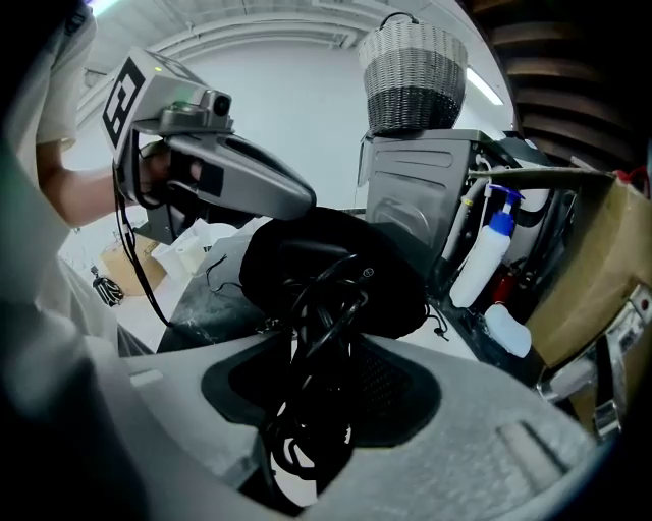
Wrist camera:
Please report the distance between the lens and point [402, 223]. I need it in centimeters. 55.9
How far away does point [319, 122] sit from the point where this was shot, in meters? 1.416
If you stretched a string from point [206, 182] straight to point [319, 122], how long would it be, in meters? 1.986
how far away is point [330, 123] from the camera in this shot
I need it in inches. 56.8
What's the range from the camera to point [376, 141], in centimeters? 60.2
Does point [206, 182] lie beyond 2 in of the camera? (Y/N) Y
